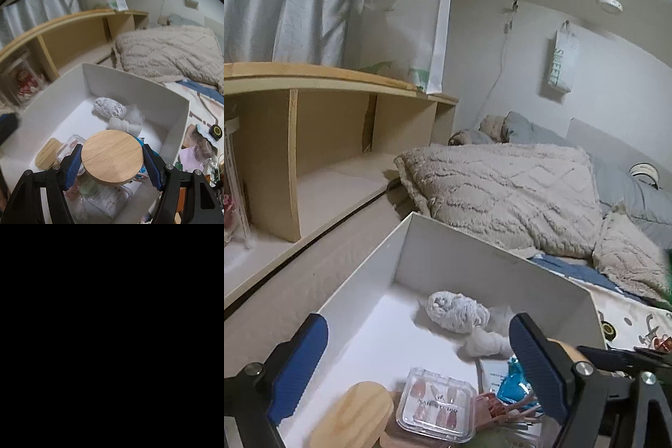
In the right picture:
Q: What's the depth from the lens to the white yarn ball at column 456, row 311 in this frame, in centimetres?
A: 29.2 centimetres
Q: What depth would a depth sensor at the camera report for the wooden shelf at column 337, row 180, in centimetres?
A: 63.6 centimetres
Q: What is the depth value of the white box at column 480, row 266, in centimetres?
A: 31.3 centimetres
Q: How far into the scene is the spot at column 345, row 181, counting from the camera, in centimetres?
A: 63.6 centimetres
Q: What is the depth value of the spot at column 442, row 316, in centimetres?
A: 29.3 centimetres
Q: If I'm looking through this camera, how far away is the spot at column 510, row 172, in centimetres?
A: 64.6 centimetres
